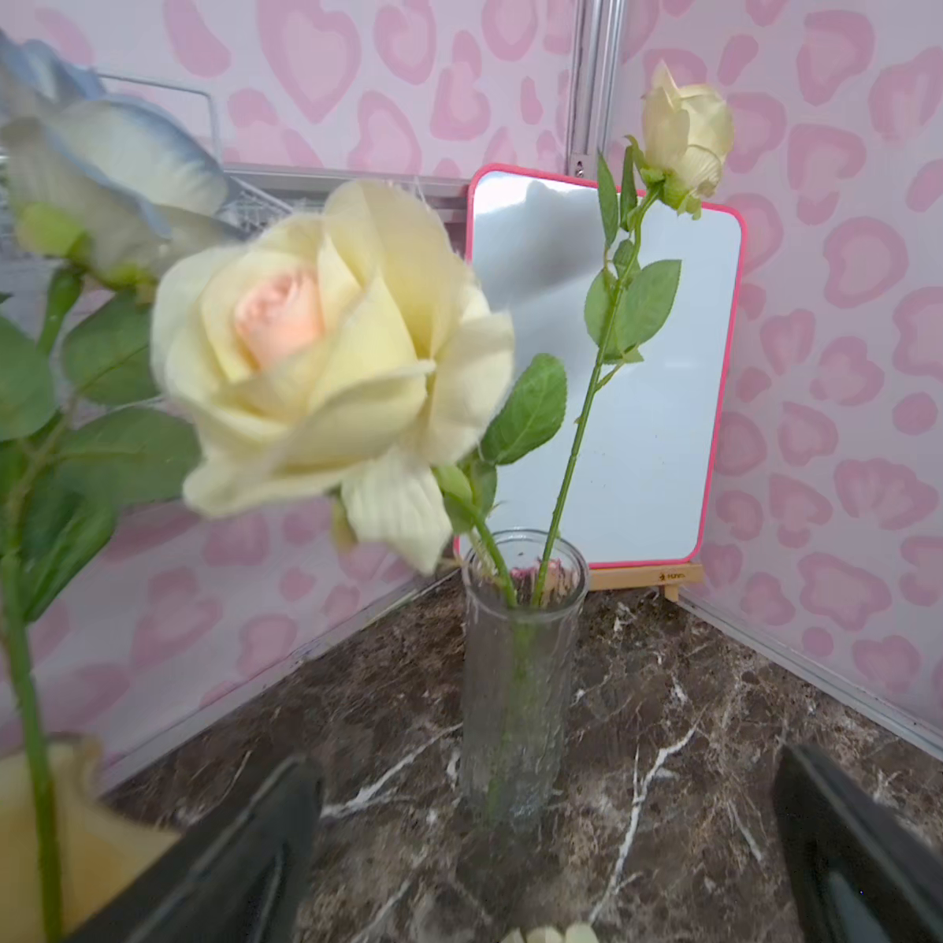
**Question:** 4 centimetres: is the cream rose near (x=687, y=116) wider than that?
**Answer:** Yep.

